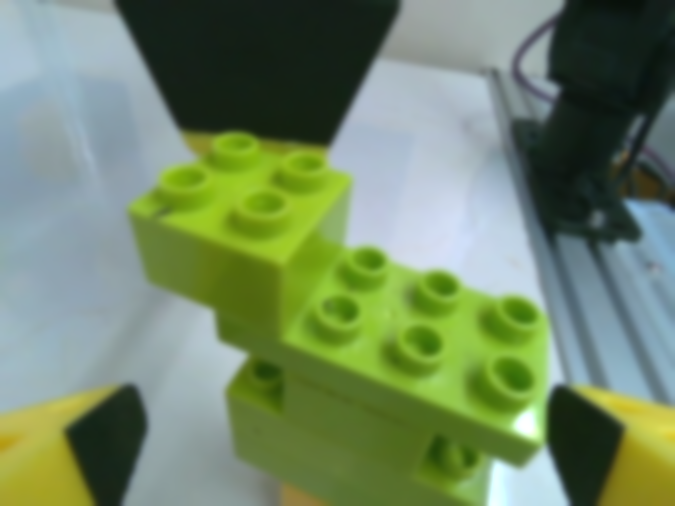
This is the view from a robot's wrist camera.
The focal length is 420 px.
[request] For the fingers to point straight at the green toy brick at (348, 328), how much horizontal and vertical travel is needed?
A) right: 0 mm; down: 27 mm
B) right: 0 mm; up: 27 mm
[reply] B
